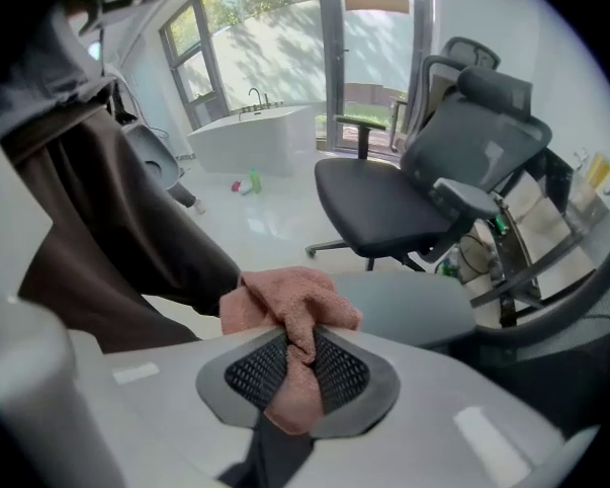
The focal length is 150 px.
Query: Give me the range from the camera to the spot at pixel x=300, y=148. (in cm) Format: JSON
Result: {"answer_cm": 147.6}
Query: Say whether the spot at pixel x=310, y=253 is located less than 40cm from the camera that shot this. Format: JSON
Result: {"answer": false}
Query: How far back from the lens is the pink cloth near x=286, y=305? (in cm) Format: JSON
Result: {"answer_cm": 9.7}
Query: Along the viewing direction, how far away is the grey armrest near x=413, y=303? (in cm) Format: JSON
Result: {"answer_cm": 12.9}
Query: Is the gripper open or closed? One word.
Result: Closed
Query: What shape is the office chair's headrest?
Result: Rounded, wide and curved
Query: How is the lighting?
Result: Bright daylight from the windows
